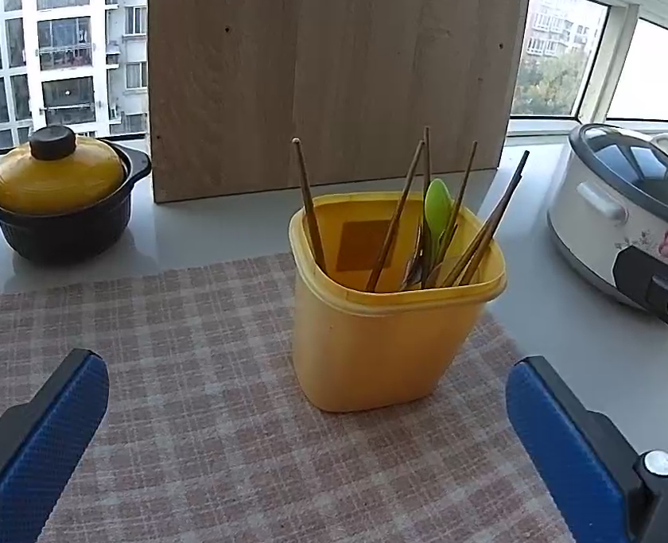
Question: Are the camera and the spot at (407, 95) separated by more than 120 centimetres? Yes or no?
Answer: No.

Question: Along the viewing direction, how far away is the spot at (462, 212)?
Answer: Roughly 37.9 centimetres.

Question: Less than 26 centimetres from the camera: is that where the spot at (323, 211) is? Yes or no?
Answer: No.

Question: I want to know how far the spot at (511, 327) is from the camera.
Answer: About 48.9 centimetres from the camera.

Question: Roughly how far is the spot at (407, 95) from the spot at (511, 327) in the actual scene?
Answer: Straight line: 34.0 centimetres.

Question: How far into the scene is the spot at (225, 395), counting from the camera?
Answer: It's 37.8 centimetres away.

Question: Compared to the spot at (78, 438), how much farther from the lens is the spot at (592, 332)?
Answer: Around 40.5 centimetres deeper.

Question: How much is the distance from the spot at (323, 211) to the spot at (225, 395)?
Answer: roughly 16.6 centimetres

